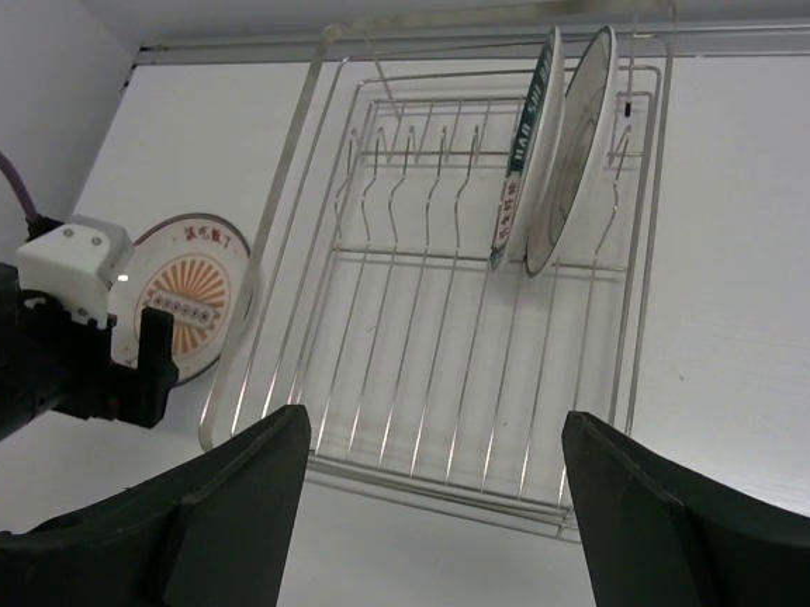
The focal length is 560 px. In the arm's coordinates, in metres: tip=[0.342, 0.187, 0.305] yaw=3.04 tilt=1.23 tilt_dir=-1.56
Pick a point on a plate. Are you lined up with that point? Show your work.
Plate: pixel (580, 165)
Where the gripper would land if it went straight down: (561, 506)
Gap right in the picture ≈ 0.044 m
Gap up in the picture ≈ 0.190 m
Picture right, in the arm's axes = (cos(yaw), sin(yaw)) = (cos(3.04), sin(3.04)) = (-0.995, 0.101)
Picture up, in the arm's axes = (-sin(yaw), cos(yaw)) = (-0.101, -0.995)
Move = gap right × picture right + gap up × picture up = 0.044 × (-0.995, 0.101) + 0.190 × (-0.101, -0.995) = (-0.063, -0.185) m
Goal = tip + move = (0.342, 0.187) + (-0.063, -0.185) = (0.279, 0.002) m
Distance to move = √((-0.063)² + (-0.185)²) = 0.195 m
Lined up (within 0.02 m)? 0.195 ≥ 0.02, so no
